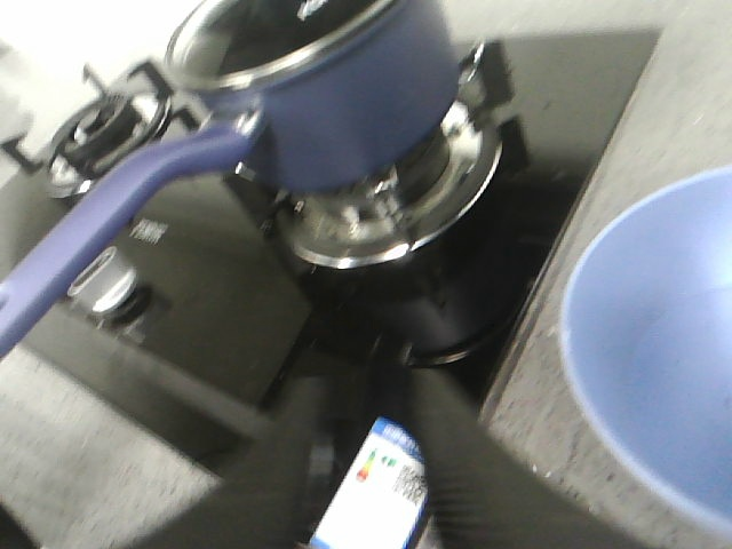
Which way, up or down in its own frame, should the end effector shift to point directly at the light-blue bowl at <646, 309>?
down
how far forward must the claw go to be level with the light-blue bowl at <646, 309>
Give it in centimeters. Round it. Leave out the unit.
15
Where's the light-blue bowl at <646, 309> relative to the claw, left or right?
right
